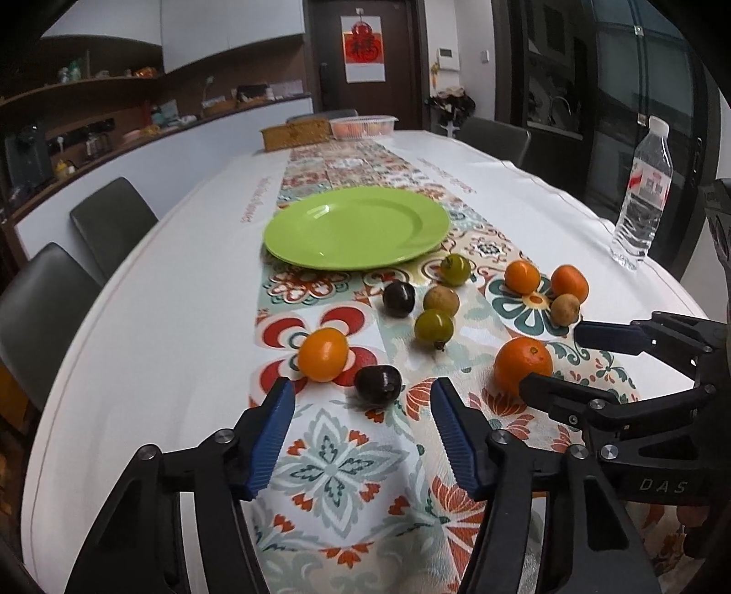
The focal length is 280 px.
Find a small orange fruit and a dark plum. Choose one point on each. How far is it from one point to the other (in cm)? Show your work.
Small orange fruit: pixel (323, 354), depth ~ 17.0 cm
Dark plum: pixel (378, 384), depth ~ 15.6 cm
Difference across the image ~ 3.6 cm
Depth difference = 17.0 - 15.6 = 1.4 cm
Straight-line distance = sqrt(difference across the image**2 + depth difference**2) = sqrt(3.6**2 + 1.4**2) = 3.9 cm
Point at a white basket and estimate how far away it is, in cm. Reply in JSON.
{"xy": [363, 125], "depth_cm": 87.9}
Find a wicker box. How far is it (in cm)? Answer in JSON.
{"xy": [297, 134], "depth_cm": 87.5}
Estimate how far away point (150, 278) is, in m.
0.306
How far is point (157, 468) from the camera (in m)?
0.054
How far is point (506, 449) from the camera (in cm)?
6.6
